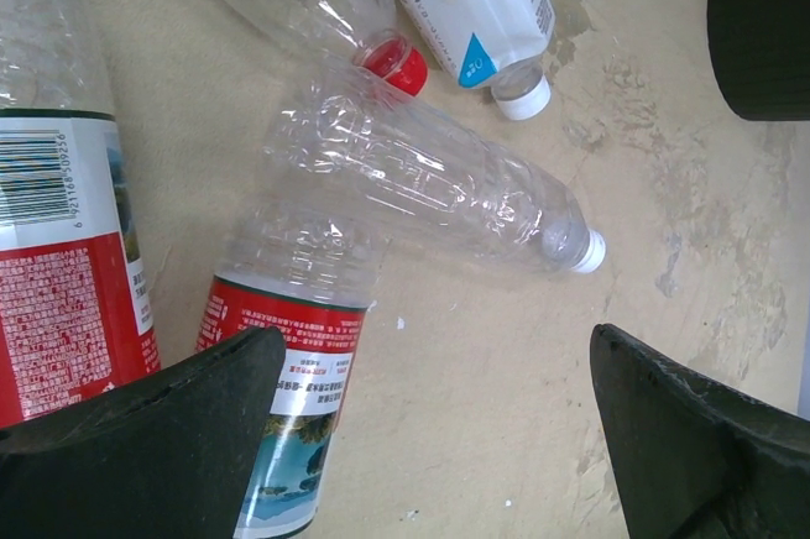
The tall red-labelled bottle seen at (38, 304): how far in front of the fingers, along the direction the hand points?
5 mm

What's the horizontal offset of the tall red-labelled bottle seen at (38, 304) from the tool tip in this view?
left 111 mm

